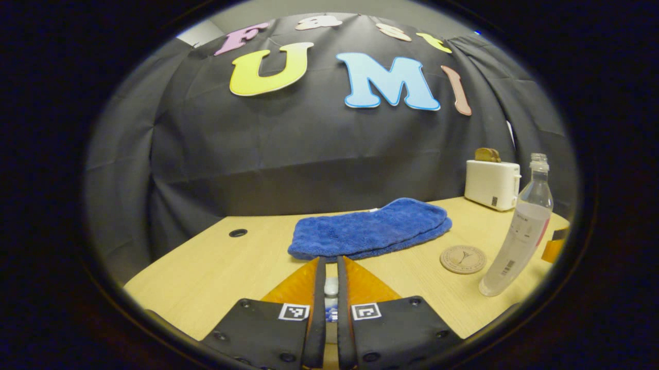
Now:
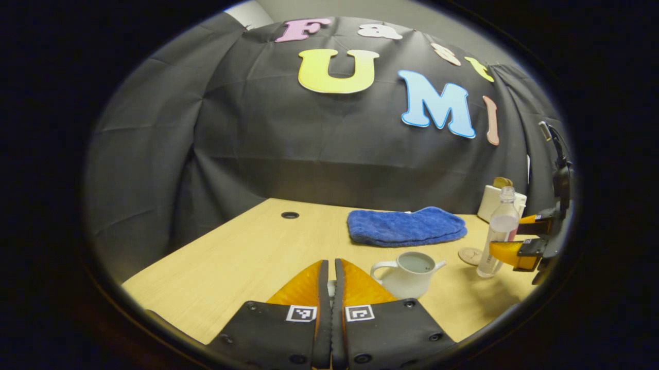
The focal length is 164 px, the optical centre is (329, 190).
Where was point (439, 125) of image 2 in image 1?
[393, 102]
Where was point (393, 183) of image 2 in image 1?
[349, 178]
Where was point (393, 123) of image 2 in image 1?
[336, 110]
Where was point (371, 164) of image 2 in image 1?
[318, 161]
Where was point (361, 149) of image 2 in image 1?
[303, 146]
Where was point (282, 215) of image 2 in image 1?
[230, 233]
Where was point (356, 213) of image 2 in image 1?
[303, 221]
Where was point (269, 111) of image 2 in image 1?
[206, 127]
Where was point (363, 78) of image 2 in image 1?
[294, 70]
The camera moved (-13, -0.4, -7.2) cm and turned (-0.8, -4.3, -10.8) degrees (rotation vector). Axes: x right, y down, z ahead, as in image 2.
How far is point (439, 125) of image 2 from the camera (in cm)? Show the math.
Match in image 1: (393, 102)
Lens distortion: too large to triangulate
Depth ≈ 51.9 cm
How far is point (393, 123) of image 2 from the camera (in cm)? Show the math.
Match in image 1: (336, 110)
Lens distortion: too large to triangulate
Depth ≈ 54.7 cm
